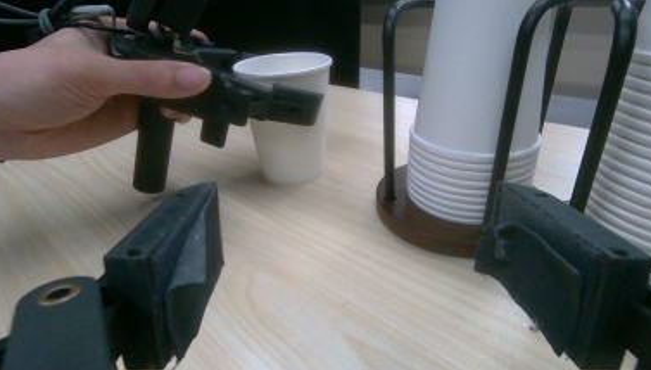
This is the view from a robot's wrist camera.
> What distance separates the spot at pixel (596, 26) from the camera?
About 50.2 in from the camera.
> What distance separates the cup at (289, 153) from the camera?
About 11.4 in from the camera.
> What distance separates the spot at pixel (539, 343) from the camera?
About 6.5 in from the camera.
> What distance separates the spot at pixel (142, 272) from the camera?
About 2.5 in from the camera.
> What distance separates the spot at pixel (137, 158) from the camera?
About 10.7 in from the camera.
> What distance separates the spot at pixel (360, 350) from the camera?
About 6.6 in from the camera.
